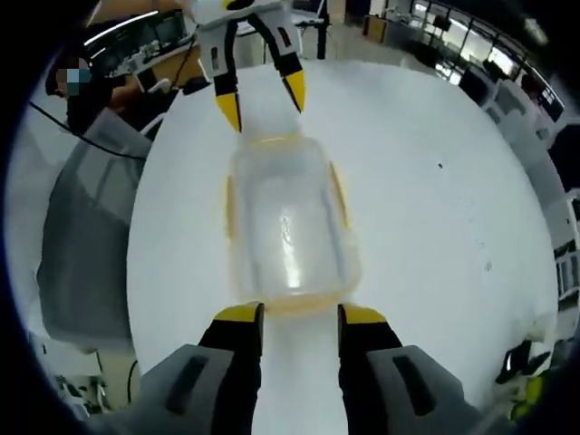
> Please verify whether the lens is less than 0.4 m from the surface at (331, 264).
Yes
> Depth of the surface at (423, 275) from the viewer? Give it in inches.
It's roughly 8.2 in from the lens.
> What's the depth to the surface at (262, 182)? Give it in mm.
It's 269 mm away.
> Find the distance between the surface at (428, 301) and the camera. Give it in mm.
195 mm.
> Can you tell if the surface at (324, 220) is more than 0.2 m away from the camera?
Yes
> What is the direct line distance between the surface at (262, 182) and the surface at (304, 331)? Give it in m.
0.204 m or so.
